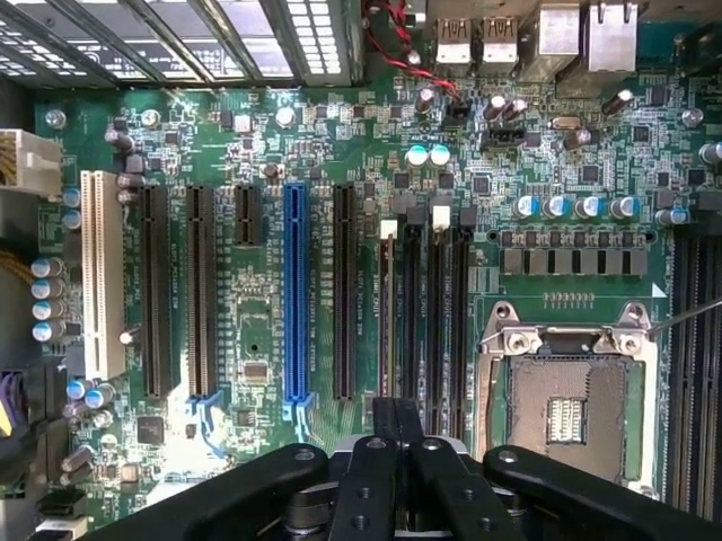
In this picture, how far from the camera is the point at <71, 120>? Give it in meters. 0.192 meters
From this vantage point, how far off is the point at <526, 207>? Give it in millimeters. 180 millimeters
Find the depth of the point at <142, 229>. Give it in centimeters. 18.6 centimeters
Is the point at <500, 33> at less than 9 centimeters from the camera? no
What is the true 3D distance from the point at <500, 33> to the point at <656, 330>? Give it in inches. 5.3 inches
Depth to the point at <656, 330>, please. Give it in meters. 0.181 meters
